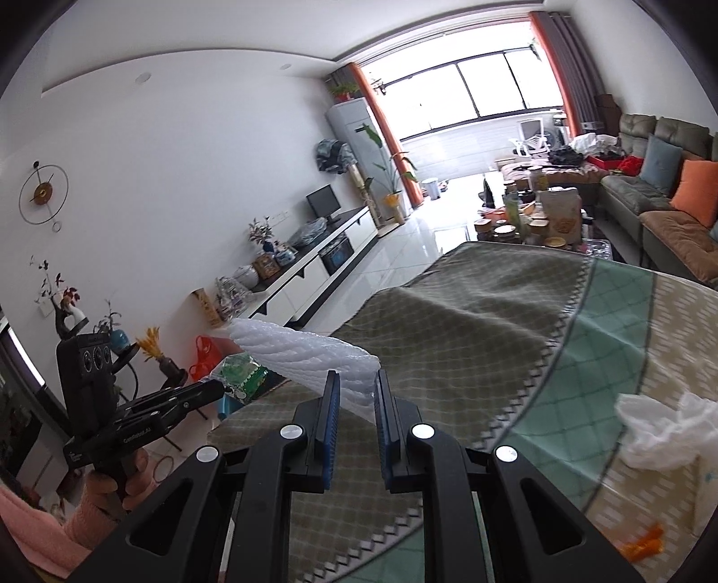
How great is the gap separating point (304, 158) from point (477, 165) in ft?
9.488

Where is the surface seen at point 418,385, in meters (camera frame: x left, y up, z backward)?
(-0.053, -0.064, -0.221)

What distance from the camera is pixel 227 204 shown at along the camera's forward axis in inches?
73.41

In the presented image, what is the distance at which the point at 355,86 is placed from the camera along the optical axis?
104.87 inches

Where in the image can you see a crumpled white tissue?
[664, 430]

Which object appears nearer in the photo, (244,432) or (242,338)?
(242,338)

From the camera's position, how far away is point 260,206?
6.952 feet

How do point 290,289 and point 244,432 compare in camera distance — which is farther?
point 290,289

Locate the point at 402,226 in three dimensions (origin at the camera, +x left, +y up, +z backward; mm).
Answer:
(-551, 967, -3086)

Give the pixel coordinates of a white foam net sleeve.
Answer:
(305, 347)

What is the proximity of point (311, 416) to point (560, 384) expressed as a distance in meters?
0.188

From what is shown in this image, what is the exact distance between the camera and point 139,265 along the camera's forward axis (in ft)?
4.368

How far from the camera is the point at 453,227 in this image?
2.491 meters

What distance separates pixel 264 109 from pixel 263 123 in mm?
210

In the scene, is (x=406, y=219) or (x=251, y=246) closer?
(x=251, y=246)

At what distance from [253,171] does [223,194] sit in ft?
1.348

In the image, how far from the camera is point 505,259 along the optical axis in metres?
0.315

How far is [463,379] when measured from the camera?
0.695ft

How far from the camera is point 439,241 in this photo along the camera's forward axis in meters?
2.336
